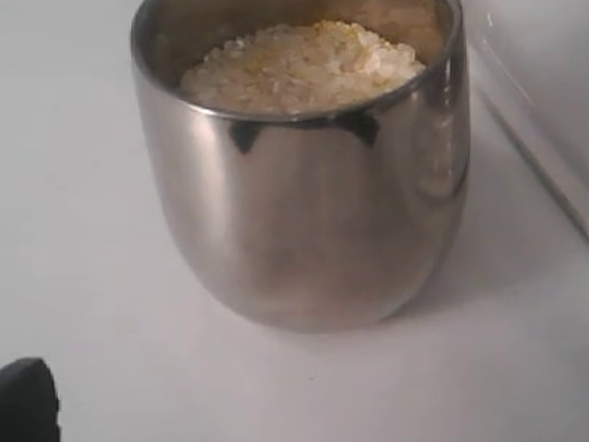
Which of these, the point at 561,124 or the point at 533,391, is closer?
the point at 533,391

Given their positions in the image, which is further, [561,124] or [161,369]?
[561,124]

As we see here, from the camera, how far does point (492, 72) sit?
24.9 centimetres

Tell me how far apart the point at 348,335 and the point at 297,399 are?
22 mm

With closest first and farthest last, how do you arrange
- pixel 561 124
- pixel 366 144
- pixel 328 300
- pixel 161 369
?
pixel 366 144 → pixel 328 300 → pixel 161 369 → pixel 561 124

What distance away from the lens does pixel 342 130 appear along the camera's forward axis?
0.441 ft

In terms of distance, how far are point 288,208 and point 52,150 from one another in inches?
5.21

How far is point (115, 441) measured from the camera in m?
0.171

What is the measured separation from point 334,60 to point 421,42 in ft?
0.068

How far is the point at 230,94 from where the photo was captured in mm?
168

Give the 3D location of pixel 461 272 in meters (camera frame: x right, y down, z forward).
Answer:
(0.045, 0.014, 0.195)

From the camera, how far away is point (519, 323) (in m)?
0.182

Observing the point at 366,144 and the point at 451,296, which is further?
the point at 451,296

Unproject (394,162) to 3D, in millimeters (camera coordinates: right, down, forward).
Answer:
(20, -12, 143)

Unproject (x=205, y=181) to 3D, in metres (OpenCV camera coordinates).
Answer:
(-0.018, -0.008, 0.149)

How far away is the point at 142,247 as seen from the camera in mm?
213

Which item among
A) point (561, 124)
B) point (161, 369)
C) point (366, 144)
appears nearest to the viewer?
point (366, 144)

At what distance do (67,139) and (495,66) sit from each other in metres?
0.148

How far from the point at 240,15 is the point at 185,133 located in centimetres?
5.1

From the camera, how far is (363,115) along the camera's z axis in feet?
0.440

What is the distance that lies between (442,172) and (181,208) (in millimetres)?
57

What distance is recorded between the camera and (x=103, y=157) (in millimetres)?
243

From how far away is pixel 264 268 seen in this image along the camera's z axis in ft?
0.515
